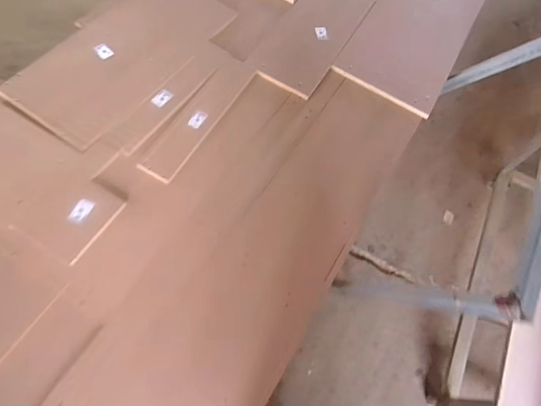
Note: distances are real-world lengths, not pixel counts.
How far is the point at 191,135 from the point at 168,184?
176mm

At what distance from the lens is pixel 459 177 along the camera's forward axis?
186.3cm

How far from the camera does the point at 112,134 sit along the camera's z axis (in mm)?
1169

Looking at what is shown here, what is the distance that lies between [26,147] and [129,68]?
39.9 centimetres

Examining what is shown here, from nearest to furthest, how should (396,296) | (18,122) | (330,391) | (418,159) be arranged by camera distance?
(18,122) < (330,391) < (396,296) < (418,159)

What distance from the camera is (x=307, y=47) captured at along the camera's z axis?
1378 millimetres

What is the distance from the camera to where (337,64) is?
1358mm

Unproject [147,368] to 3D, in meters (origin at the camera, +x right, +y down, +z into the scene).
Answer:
(-0.296, 0.395, 1.002)

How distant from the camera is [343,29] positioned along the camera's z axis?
1.420 meters

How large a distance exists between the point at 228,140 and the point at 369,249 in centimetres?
77.8

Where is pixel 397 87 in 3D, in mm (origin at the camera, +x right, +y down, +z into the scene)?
(452, -412, 1352)

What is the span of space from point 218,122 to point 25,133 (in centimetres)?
54.8

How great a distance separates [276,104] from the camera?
4.217 feet

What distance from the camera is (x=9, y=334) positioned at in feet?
3.174

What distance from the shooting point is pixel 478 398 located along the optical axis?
4.259ft

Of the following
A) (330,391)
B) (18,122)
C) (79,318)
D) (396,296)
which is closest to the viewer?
(79,318)

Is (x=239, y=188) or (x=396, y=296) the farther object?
(x=396, y=296)

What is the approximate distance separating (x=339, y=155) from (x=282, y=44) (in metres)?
0.494

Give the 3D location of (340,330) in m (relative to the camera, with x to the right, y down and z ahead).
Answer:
(0.254, 0.449, 1.447)

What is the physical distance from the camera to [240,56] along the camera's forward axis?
132.4cm

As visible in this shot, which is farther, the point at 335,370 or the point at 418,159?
the point at 418,159

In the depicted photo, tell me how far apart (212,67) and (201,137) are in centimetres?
26.9

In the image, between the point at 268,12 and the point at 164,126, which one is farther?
the point at 268,12
